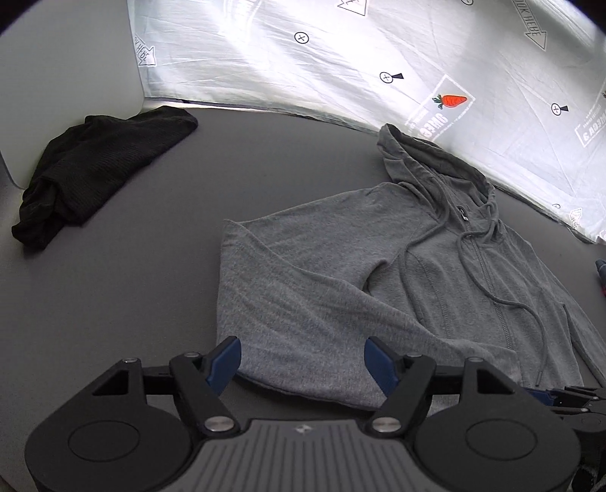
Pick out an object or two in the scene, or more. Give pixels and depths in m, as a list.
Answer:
- dark grey table (151, 283): 0.243 m
- white printed sheet (378, 56): 0.413 m

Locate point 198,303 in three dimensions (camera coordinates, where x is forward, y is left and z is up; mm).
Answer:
(241, 93, -26)

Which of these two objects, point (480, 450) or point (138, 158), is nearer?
point (480, 450)

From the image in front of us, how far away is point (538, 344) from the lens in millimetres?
265

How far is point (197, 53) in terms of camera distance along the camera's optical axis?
447 millimetres

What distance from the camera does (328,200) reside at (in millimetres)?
361

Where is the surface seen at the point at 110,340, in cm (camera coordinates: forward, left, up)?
(19.9, 16.6, -5.7)

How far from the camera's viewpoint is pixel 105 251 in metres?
0.254

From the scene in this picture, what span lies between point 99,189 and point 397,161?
1.472 ft

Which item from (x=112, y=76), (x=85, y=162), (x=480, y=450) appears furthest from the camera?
(x=112, y=76)

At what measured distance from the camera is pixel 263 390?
0.205 metres

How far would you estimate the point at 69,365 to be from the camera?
174 millimetres

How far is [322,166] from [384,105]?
0.821 ft

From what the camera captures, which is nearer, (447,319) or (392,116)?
(447,319)

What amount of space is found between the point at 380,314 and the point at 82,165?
0.435 m

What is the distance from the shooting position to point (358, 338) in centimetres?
24.7

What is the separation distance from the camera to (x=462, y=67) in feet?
1.215

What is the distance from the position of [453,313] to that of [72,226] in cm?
46.6
